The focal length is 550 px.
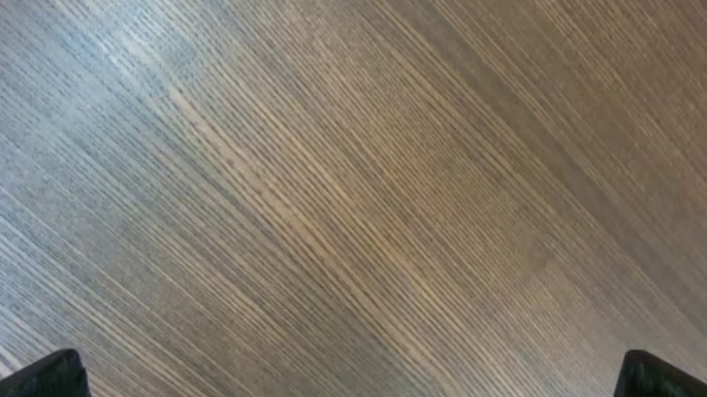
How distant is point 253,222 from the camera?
0.260 metres

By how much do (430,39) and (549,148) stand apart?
8.9 cm

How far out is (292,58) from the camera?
0.260 m

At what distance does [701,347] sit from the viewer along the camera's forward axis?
330 millimetres

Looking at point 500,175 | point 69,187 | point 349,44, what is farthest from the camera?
point 500,175

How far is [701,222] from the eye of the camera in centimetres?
32.5

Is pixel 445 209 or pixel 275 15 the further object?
pixel 445 209

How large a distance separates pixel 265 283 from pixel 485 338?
0.400 feet

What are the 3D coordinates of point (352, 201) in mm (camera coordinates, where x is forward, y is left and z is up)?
(271, 0, -1)

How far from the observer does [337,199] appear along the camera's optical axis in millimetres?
269

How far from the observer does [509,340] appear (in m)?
0.297

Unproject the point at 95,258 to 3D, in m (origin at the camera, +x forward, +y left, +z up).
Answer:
(0.244, 0.115, -0.027)

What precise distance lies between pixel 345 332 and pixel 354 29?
0.492 ft

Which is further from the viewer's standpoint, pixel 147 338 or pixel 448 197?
pixel 448 197

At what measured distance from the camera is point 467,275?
0.947ft

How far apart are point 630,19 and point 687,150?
85 millimetres

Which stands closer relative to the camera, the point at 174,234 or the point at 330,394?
the point at 174,234

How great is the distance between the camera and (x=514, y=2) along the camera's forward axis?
287 millimetres

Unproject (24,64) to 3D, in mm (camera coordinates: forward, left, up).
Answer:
(232, 141, 57)

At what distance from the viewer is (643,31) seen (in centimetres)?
30.8

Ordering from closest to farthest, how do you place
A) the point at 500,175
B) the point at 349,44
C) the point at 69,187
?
1. the point at 69,187
2. the point at 349,44
3. the point at 500,175

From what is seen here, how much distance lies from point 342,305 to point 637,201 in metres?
0.181

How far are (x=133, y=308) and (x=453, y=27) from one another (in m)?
0.207
